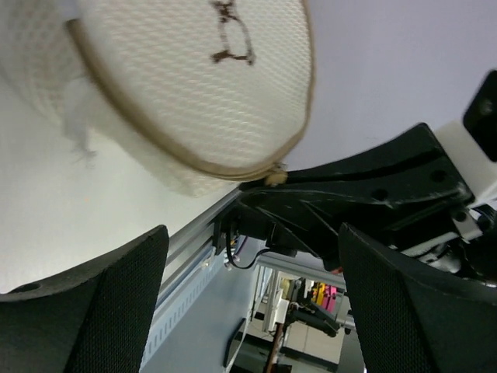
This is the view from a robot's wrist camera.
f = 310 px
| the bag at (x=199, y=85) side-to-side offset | 21mm to the left |
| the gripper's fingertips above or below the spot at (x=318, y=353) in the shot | above |
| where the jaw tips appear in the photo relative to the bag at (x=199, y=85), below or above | below |
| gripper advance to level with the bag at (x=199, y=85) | 36mm |
